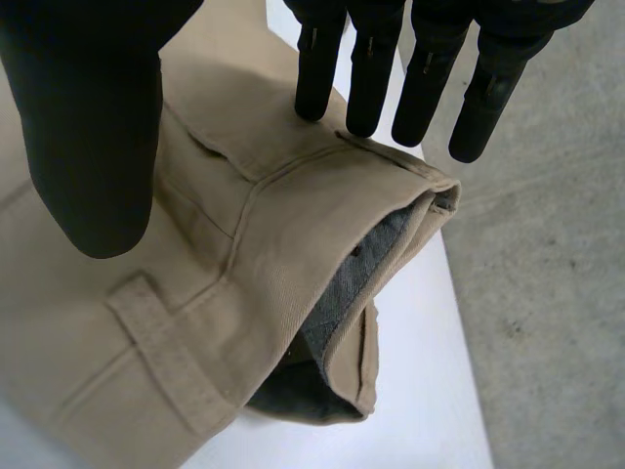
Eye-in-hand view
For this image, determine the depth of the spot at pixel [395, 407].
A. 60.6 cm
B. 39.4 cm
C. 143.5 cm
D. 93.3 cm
B

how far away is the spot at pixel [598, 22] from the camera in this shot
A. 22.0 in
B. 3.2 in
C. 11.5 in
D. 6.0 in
A

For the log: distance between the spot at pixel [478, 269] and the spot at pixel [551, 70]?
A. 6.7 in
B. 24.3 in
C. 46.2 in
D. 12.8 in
D

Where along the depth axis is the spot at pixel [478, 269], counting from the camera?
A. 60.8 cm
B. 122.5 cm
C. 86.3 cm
A

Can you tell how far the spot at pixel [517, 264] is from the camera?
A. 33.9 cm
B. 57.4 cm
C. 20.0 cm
B

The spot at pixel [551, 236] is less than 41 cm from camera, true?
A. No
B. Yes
A

